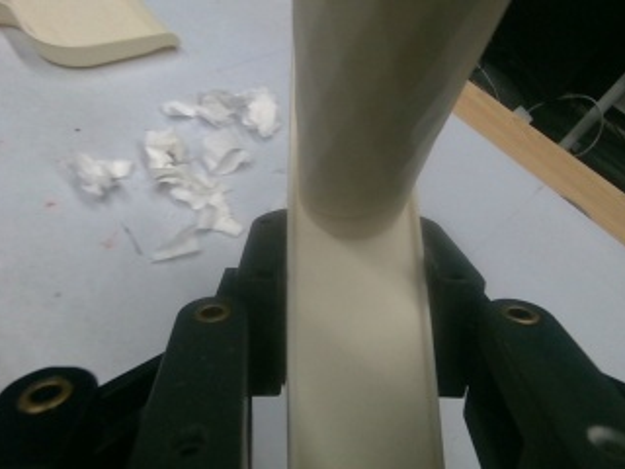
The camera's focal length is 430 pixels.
Looking at the point at 166,51 and the point at 553,77, what sits nearer the lens is the point at 166,51.
In this image, the depth of the point at 75,333 is roughly 8.1 inches.
Out of the point at 96,88 and the point at 444,342, closest to the camera is the point at 444,342.
Between the point at 475,294 and the point at 55,200, the one that lies farther from the camera is the point at 55,200.
The point at 166,51 and the point at 553,77 sit about 62.0 inches from each other.
